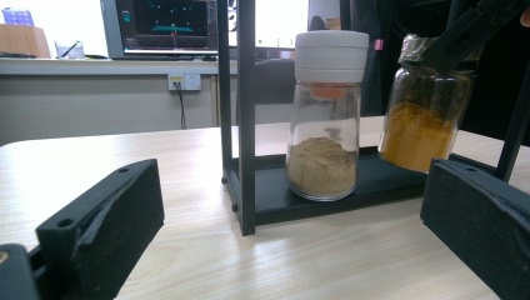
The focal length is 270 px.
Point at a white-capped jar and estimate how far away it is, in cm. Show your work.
Location: (330, 60)
Endpoints: (318, 200), (333, 31)
Size in the image = sqrt((333 - 318)^2 + (200 - 31)^2) = 170 px
True size: about 14.9 cm
Distance from the camera = focal length * true size / size in the image = 270 * 14.9 / 170 = 23.7 cm
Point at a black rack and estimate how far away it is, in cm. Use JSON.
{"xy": [265, 203], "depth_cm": 26.5}
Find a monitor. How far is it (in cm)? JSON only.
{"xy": [160, 28], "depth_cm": 171.4}
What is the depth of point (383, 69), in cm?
151.8
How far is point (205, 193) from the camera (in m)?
0.31
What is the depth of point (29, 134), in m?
1.35
